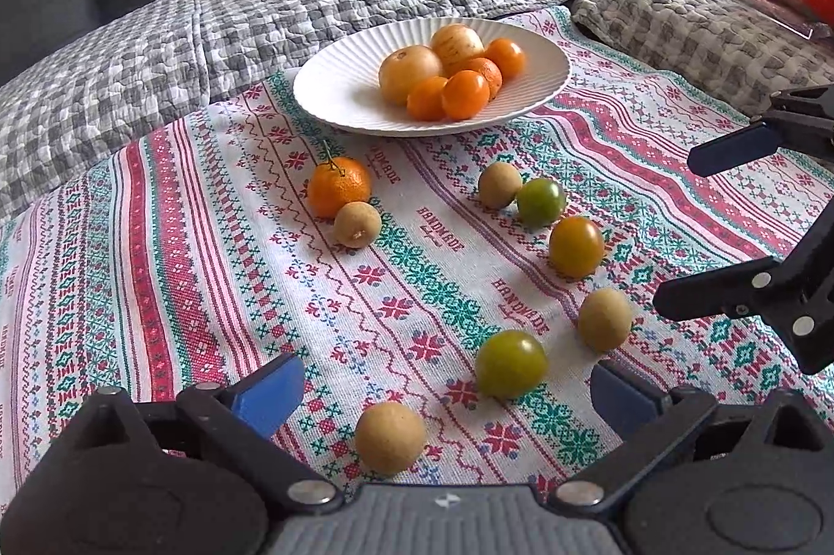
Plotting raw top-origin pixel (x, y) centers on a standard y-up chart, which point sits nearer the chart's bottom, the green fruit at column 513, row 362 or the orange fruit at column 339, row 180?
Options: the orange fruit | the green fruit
the orange fruit
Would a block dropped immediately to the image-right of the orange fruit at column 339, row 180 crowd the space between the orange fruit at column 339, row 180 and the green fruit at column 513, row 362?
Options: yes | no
yes
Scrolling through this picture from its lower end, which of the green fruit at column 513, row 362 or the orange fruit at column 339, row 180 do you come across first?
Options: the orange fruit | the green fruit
the green fruit
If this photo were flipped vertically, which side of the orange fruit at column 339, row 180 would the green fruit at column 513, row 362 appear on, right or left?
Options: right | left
right
